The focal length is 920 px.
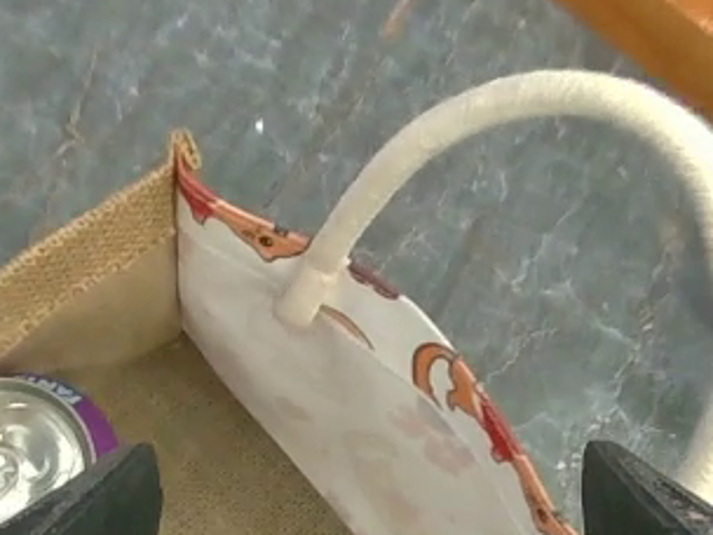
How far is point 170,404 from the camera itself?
365mm

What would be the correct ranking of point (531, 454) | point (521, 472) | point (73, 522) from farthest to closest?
point (531, 454) → point (521, 472) → point (73, 522)

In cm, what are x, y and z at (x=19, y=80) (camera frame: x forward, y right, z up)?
(41.6, -14.9, 8.2)

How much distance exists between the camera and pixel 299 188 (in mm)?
416

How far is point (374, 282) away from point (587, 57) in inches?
10.63

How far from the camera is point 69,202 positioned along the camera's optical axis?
39.8cm

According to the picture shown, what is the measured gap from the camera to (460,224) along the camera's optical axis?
421 millimetres

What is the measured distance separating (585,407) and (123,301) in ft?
0.696

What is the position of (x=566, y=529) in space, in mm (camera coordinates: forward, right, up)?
(231, 54, -68)

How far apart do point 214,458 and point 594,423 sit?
16.4 centimetres

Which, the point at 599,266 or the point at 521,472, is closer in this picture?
the point at 521,472

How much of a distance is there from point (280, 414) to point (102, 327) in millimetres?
77

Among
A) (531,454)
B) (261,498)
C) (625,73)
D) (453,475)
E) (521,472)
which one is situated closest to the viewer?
(521,472)

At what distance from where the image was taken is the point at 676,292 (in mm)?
424

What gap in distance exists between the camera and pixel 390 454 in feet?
0.955

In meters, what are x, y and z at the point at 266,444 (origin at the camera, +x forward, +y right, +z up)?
(0.366, -0.036, -0.072)

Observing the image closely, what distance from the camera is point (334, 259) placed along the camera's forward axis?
238 mm

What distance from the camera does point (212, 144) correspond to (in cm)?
41.8

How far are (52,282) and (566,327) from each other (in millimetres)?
242

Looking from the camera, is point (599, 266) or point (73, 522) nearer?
point (73, 522)

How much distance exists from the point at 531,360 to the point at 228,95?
0.600ft

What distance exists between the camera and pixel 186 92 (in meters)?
0.425
